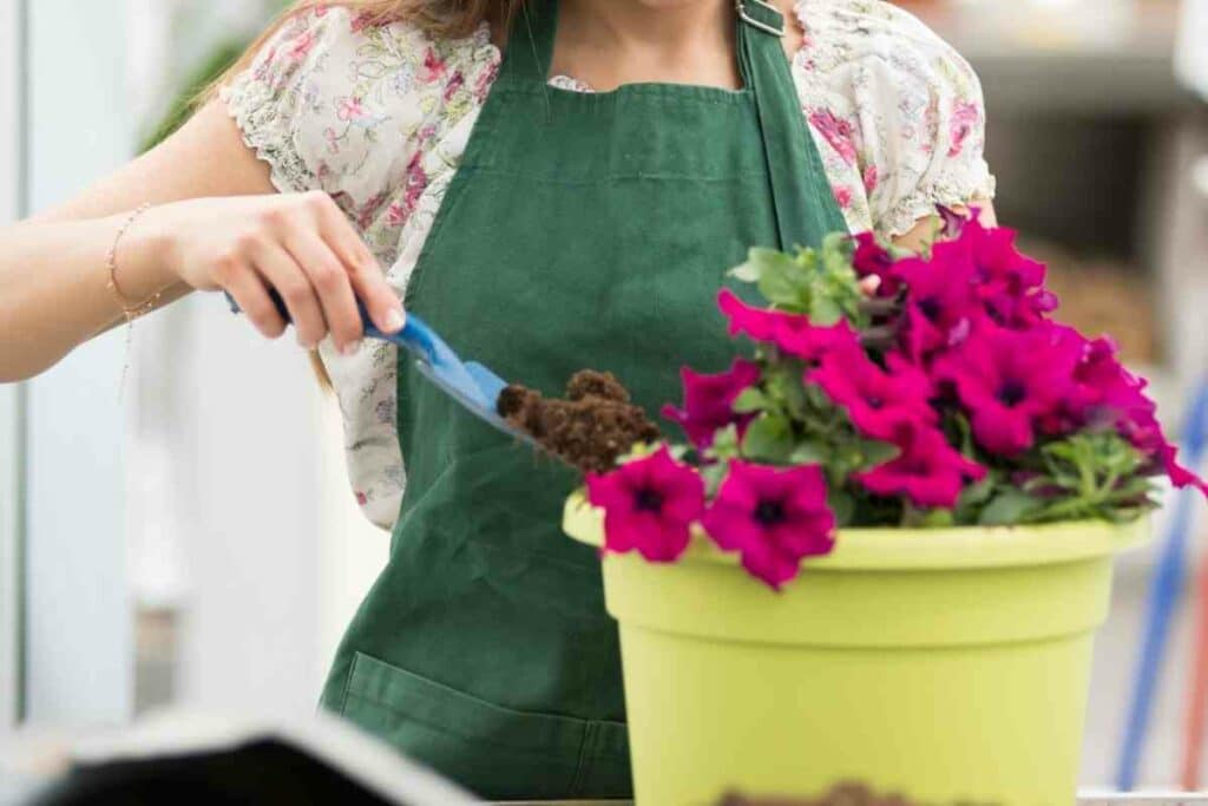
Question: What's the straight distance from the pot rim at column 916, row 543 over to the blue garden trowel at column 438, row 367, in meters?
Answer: About 0.321m apart.

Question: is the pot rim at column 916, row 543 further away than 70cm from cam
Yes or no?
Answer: Yes.

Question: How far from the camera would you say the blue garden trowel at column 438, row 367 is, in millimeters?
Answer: That's 1598mm.

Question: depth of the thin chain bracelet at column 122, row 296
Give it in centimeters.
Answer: The thin chain bracelet at column 122, row 296 sits about 176.6cm away.

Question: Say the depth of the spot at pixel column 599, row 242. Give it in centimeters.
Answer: It's 188.1cm away.

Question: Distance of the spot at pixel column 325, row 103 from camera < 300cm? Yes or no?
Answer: Yes.

